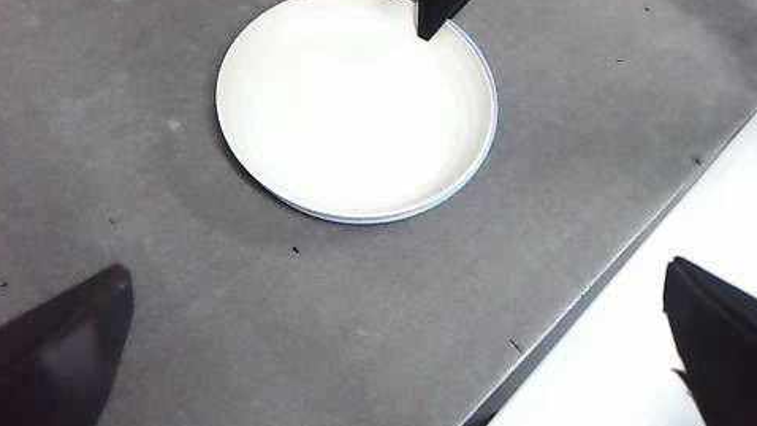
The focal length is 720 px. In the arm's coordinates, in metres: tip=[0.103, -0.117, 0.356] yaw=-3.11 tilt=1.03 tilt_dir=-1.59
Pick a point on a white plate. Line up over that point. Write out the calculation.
White plate: at (363, 122)
Going straight down, the gripper lands: below the picture
Error right in the picture ≈ -0.006 m
Error up in the picture ≈ 0.281 m
Picture right, in the arm's axes = (cos(yaw), sin(yaw)) = (cos(-3.11), sin(-3.11)) = (-1.000, -0.032)
Picture up, in the arm's axes = (-sin(yaw), cos(yaw)) = (0.032, -1.000)
Move = error right × picture right + error up × picture up = -0.006 × (-1.000, -0.032) + 0.281 × (0.032, -1.000) = (0.015, -0.281) m
Goal = tip + move = (0.103, -0.117) + (0.015, -0.281) = (0.118, -0.398) m
Length of the move = √(0.015² + (-0.281)²) = 0.281 m
Lined up to begin with (within 0.02 m)? 0.281 ≥ 0.02, so no
